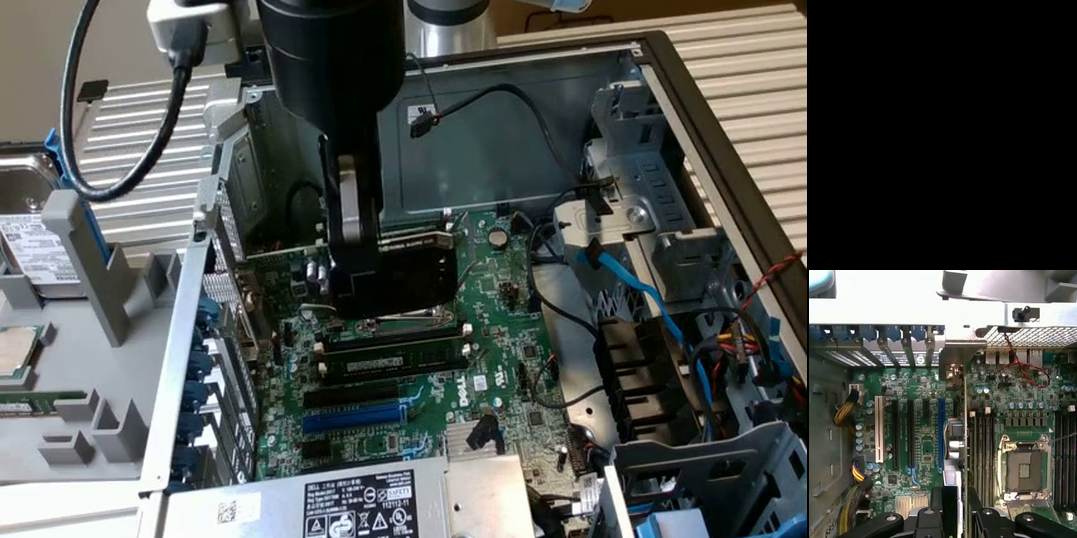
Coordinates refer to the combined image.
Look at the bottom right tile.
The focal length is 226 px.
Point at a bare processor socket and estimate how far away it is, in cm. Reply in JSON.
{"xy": [1023, 467], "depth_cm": 31.2}
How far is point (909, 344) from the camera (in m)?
0.192
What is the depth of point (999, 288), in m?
0.320
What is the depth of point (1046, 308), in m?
0.156
